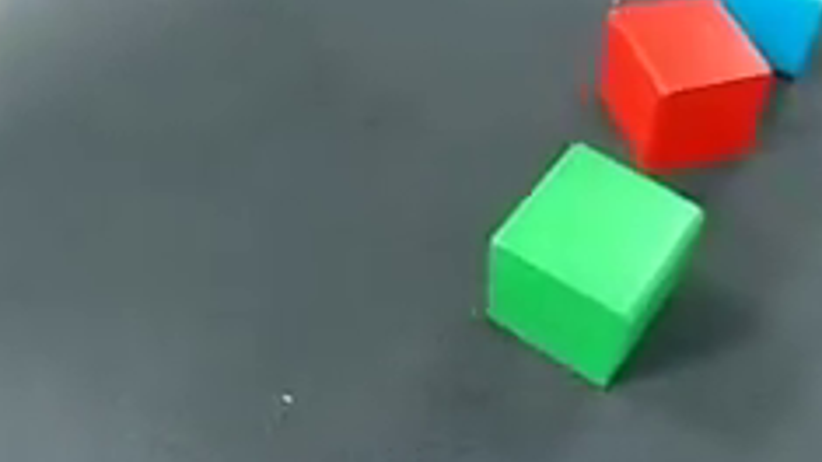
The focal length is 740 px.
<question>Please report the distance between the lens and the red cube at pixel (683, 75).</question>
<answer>roughly 15.1 centimeters</answer>
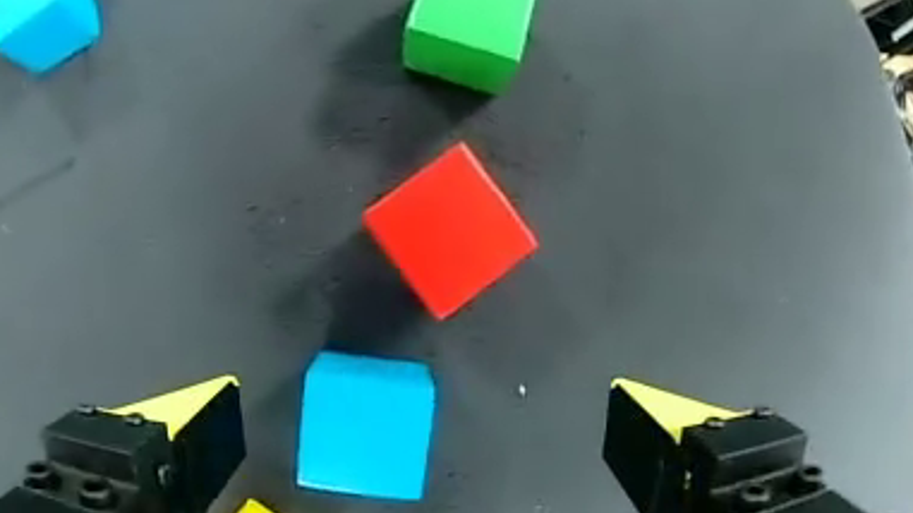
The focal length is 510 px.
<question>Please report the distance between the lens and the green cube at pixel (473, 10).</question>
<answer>roughly 12.0 centimeters</answer>
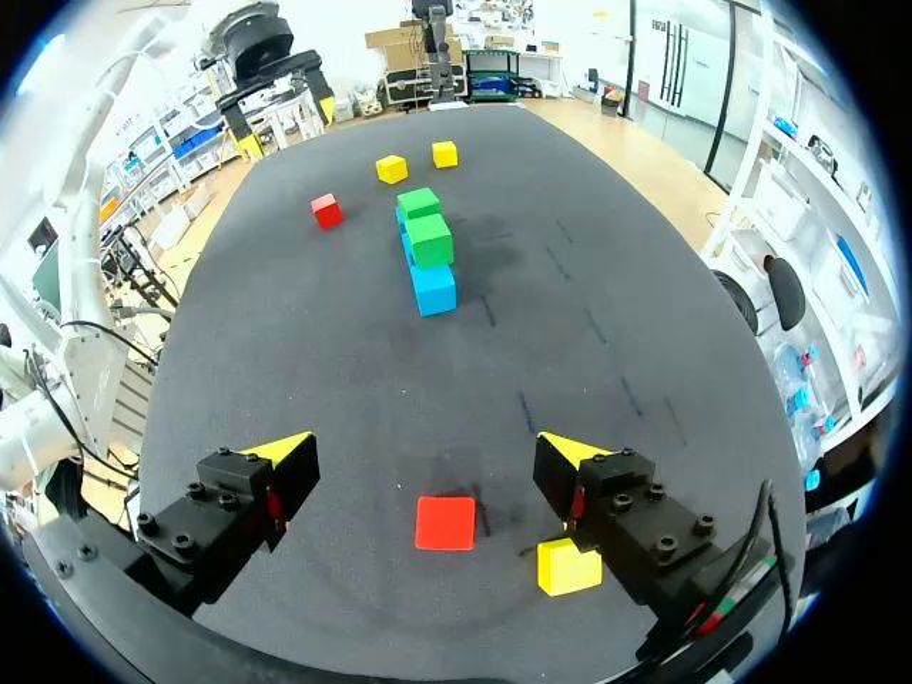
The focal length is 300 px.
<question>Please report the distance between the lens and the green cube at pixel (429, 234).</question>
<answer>roughly 21.4 centimeters</answer>
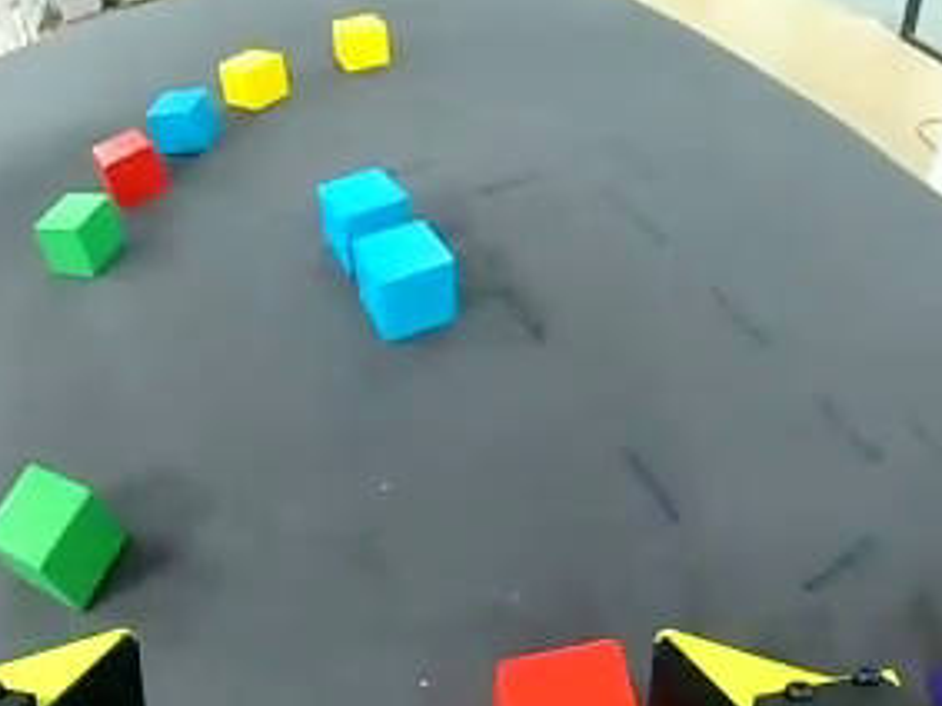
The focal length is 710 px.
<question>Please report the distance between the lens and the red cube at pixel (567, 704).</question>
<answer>roughly 14.7 centimeters</answer>
